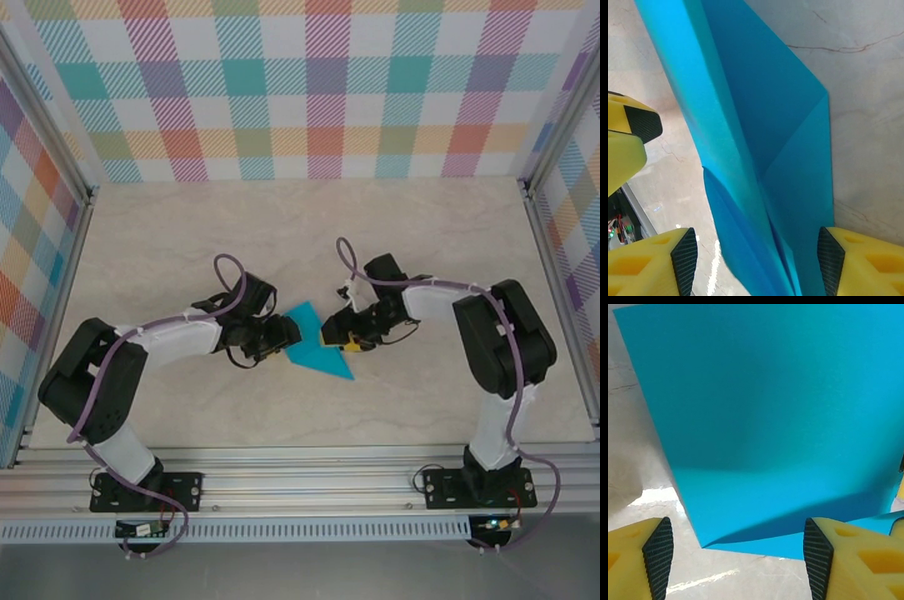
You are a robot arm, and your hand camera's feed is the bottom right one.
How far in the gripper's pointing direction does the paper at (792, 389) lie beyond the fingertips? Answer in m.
0.028 metres
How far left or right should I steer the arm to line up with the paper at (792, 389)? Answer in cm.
1.9 centimetres to the right
